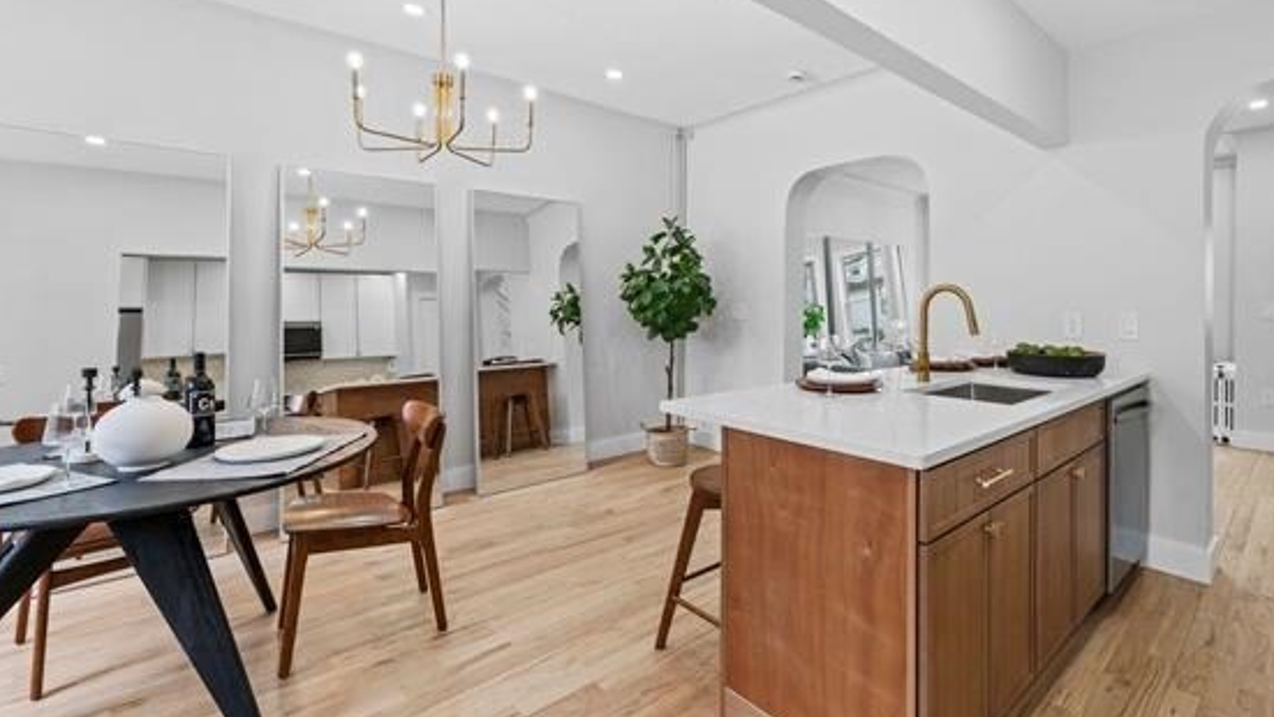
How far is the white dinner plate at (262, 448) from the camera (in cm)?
209.4
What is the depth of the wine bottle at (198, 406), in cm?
225.6
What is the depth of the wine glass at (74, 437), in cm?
192.3
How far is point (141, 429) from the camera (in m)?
1.92
